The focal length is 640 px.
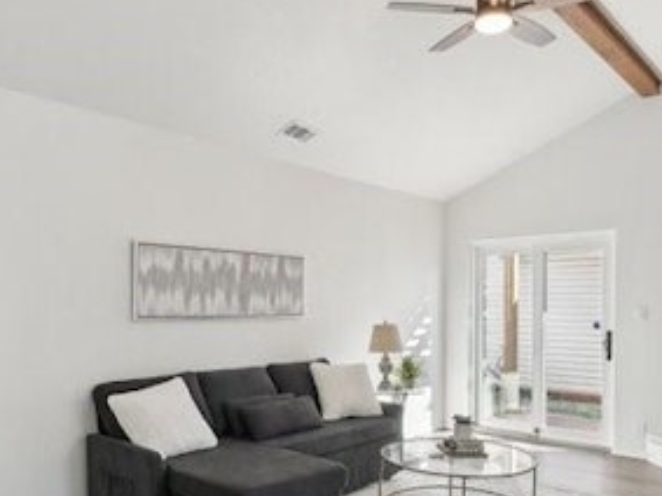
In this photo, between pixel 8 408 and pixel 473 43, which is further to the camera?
pixel 473 43

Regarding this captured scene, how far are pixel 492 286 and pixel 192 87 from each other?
4.01 meters

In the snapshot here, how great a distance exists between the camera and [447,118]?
531cm

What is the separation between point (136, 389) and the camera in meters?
3.95

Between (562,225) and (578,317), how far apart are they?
891mm

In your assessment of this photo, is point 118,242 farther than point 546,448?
No

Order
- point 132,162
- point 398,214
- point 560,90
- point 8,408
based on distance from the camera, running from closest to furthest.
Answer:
point 8,408, point 132,162, point 560,90, point 398,214

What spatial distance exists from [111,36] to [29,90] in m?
0.65

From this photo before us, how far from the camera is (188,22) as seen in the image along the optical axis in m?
3.55

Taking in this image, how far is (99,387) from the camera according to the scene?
12.9 ft

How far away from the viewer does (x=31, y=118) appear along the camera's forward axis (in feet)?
12.6

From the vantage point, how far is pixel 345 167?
5.71 meters

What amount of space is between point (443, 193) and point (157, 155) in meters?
3.40

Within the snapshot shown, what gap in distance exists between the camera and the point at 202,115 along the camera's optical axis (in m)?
4.45

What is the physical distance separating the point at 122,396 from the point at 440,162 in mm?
3693

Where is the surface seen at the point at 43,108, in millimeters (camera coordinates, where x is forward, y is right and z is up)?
(3890, -1686, 798)

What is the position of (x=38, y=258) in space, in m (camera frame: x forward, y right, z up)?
(3.79, -1.71, -0.08)

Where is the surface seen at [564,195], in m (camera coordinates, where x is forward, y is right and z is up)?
(6.16, 2.25, 0.48)

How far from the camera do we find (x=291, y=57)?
13.3ft

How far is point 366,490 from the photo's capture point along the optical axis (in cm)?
453

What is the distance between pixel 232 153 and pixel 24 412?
7.70ft

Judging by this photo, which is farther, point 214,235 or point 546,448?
point 546,448

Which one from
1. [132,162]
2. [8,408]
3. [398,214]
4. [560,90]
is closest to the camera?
[8,408]
